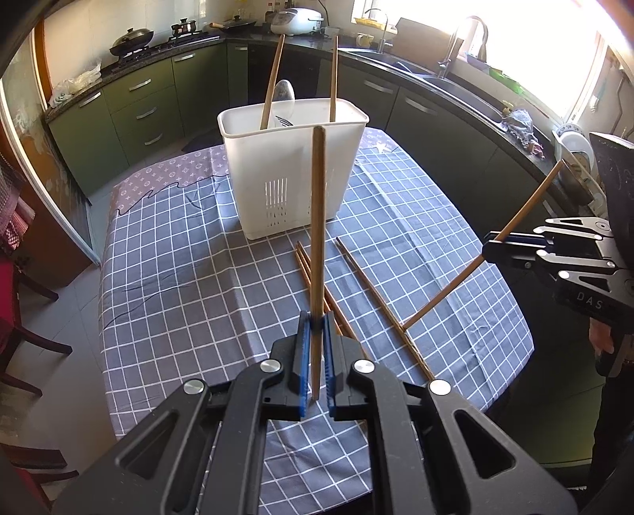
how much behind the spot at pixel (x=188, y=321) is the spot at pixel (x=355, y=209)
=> Seen from the camera, the spot at pixel (x=355, y=209) lies further off than the spot at pixel (x=188, y=321) by about 11.6 cm.
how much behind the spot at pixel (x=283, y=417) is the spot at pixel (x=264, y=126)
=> Seen from the camera, the spot at pixel (x=264, y=126) lies further off than the spot at pixel (x=283, y=417) by about 16.1 cm.
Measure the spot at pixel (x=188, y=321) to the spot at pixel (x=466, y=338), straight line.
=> Measured point to point, the spot at pixel (x=188, y=321) and the spot at pixel (x=466, y=338) are 34.9 cm apart.
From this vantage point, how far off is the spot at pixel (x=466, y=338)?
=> Looking through the camera, the spot at pixel (x=466, y=338) is about 26.8 cm away.
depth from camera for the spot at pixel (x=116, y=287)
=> Judging by eye, the spot at pixel (x=116, y=287) is 24.9 cm from the camera.
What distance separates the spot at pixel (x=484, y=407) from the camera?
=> The z-distance from the camera to the spot at pixel (x=484, y=407) is 21.7 cm.
